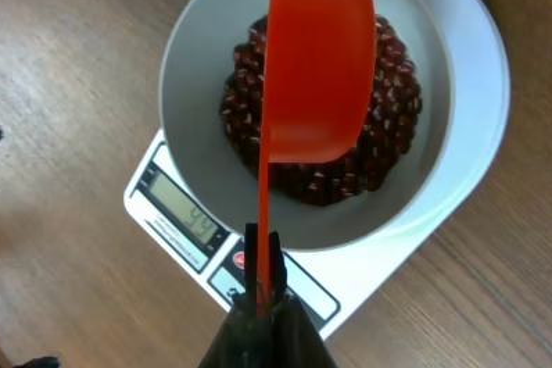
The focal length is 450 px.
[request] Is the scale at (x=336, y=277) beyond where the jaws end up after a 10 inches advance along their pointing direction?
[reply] no
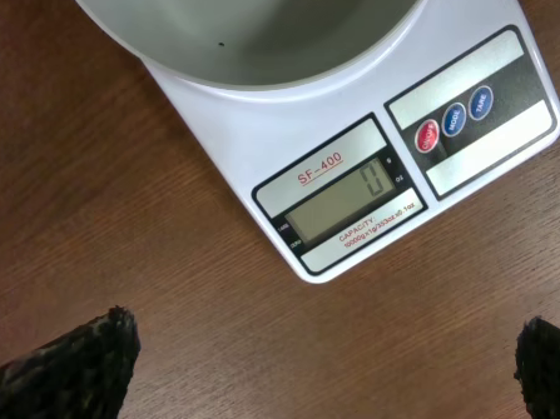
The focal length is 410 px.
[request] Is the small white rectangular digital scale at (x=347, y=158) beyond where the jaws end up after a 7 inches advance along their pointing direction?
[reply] no
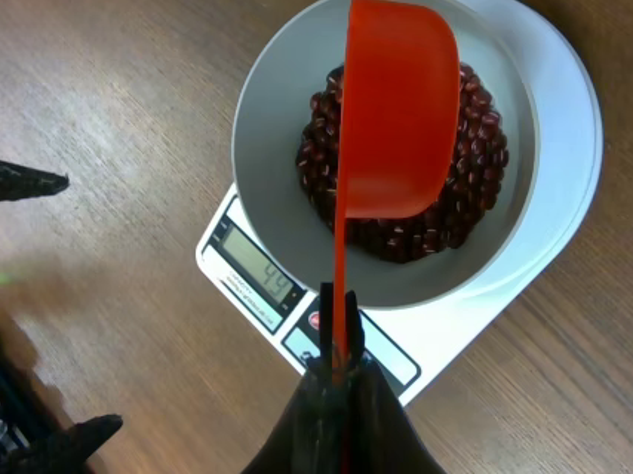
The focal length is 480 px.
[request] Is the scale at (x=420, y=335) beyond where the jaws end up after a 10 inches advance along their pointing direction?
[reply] no
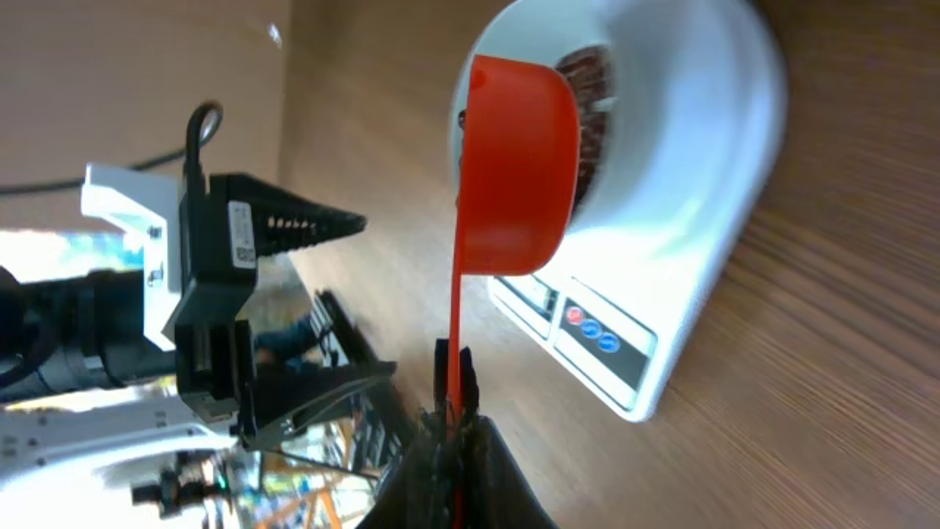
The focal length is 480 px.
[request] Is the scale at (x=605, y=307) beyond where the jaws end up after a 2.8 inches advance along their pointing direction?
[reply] yes
